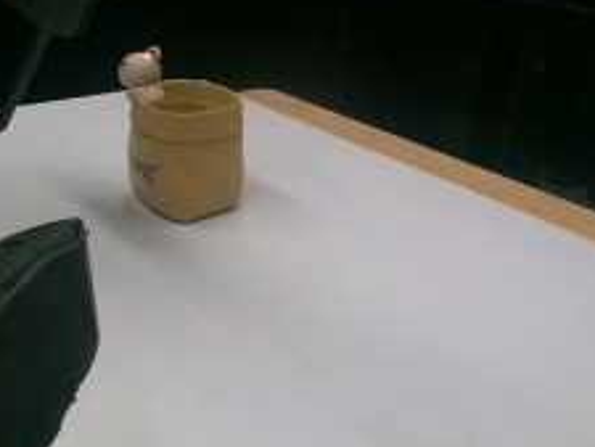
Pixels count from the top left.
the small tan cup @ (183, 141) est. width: 7.3 centimeters
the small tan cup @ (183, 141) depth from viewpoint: 36.1 centimeters
